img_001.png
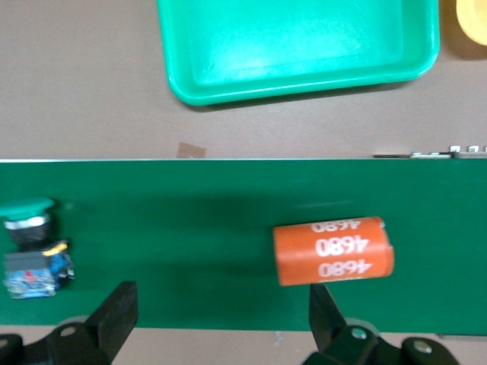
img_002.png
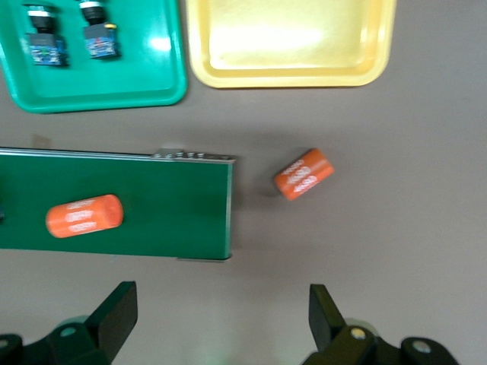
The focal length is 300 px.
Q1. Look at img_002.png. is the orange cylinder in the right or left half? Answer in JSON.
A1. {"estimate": "left"}

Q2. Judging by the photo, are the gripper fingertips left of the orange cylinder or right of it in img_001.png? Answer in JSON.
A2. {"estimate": "left"}

